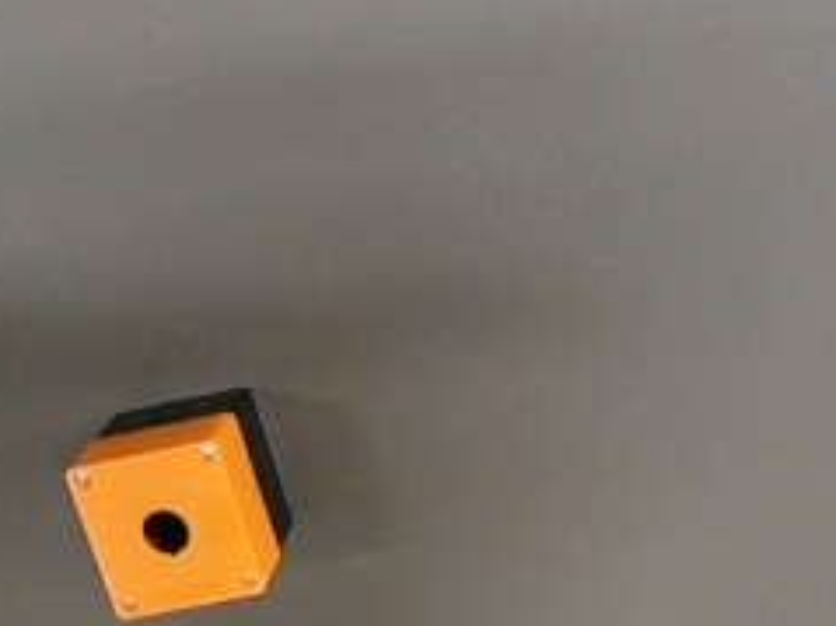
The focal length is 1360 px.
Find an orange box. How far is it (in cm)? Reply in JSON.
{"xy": [180, 505], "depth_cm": 60.2}
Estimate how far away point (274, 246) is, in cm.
63.2
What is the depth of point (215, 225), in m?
0.63
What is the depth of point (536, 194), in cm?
62.0
